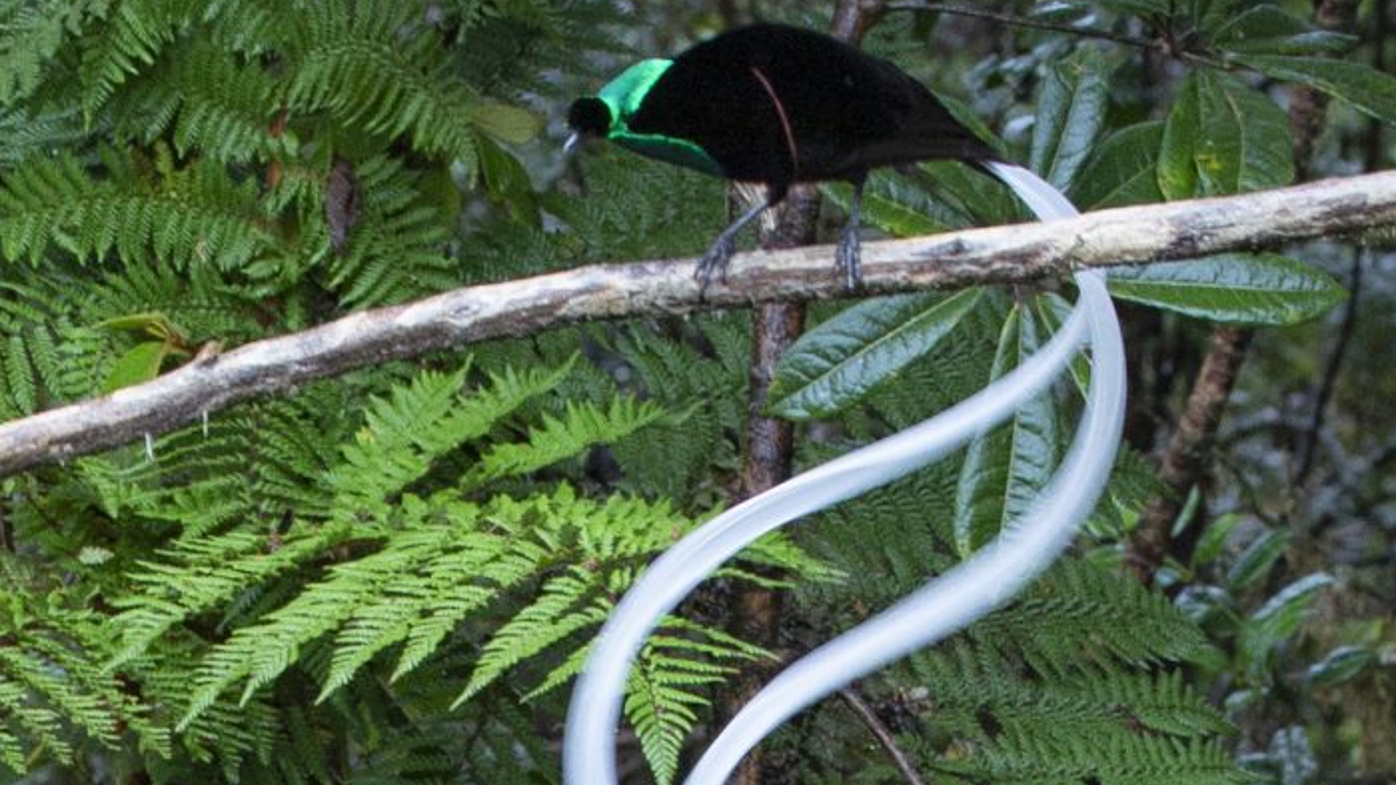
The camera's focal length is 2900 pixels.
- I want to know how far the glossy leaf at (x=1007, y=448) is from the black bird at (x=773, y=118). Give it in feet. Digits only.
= 0.9
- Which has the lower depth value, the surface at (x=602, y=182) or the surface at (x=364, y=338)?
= surface at (x=364, y=338)
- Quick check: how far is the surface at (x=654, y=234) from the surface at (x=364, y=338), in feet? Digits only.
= 1.4
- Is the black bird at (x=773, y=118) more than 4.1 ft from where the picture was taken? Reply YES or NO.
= YES
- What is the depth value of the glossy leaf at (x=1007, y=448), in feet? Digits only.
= 6.1
